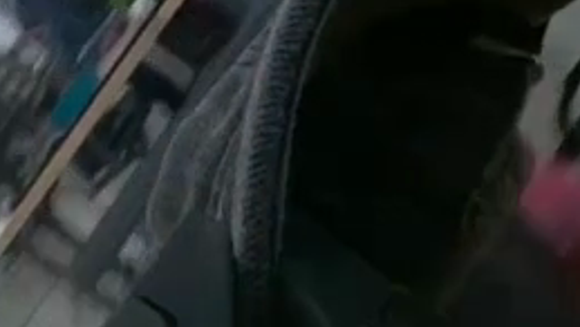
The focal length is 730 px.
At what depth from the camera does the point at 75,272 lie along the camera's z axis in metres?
2.588

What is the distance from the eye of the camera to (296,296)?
80 millimetres

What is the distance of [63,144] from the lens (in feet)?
7.978

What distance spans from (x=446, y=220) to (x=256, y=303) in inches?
2.53

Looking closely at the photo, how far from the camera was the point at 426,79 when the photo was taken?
0.146 meters

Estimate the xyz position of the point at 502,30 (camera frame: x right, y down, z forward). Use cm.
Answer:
(4.2, -2.7, 15.4)

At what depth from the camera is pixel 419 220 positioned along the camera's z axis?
0.142 metres

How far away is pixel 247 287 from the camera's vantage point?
0.286 feet

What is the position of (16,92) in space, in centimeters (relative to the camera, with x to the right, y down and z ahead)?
(-125.1, -31.8, 316.1)

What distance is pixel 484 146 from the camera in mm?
146

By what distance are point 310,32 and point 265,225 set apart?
0.93 inches

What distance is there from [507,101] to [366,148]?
31 millimetres

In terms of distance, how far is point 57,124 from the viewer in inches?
101.24

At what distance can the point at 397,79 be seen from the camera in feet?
0.473

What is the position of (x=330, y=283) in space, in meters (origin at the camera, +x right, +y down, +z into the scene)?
(0.004, 0.013, 0.080)

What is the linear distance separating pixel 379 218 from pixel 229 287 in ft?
0.218

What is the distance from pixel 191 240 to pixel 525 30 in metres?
0.097
